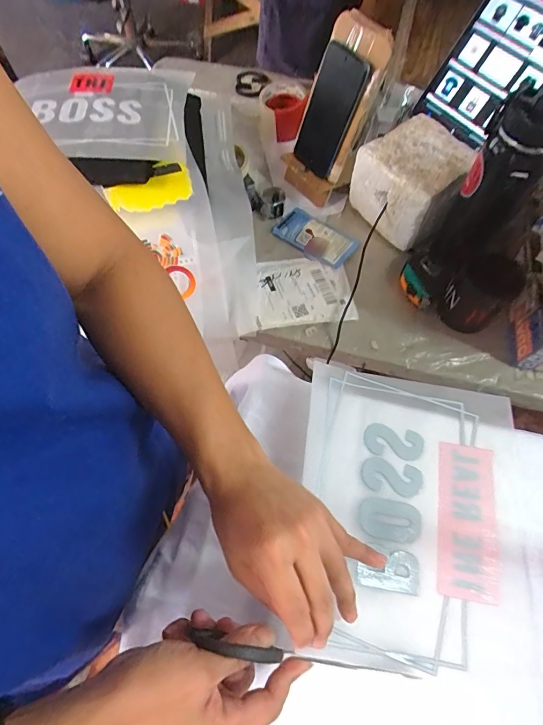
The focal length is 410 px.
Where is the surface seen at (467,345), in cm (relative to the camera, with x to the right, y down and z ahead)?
(29.4, -2.6, 61.1)

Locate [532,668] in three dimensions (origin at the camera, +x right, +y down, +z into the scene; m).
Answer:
(0.212, 0.249, 0.332)

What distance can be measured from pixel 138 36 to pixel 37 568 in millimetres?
2676

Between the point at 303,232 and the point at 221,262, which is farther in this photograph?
the point at 303,232

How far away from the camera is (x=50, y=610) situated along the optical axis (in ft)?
0.817

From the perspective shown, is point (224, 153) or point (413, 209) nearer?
point (413, 209)

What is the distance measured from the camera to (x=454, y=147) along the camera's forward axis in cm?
60.4

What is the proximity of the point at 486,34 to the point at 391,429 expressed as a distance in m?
0.581

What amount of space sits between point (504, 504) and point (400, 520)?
101 millimetres

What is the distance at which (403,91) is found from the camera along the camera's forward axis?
822 millimetres

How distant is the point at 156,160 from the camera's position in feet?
1.700

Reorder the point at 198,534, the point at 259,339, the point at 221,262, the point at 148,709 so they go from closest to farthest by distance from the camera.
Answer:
the point at 148,709 < the point at 198,534 < the point at 221,262 < the point at 259,339

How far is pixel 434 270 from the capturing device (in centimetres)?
61.1

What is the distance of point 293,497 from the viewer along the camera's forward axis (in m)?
0.295

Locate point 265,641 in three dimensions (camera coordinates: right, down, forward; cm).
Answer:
(-0.4, 19.6, 28.6)

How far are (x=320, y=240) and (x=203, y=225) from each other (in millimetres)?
231

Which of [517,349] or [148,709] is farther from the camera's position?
[517,349]

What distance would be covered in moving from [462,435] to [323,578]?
219mm

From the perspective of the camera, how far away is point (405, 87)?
0.817 meters

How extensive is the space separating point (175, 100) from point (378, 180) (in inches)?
12.91

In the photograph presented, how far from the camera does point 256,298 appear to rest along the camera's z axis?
62.4cm

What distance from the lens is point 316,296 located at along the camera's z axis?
0.630 metres

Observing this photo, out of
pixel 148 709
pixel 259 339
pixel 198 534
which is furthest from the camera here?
pixel 259 339
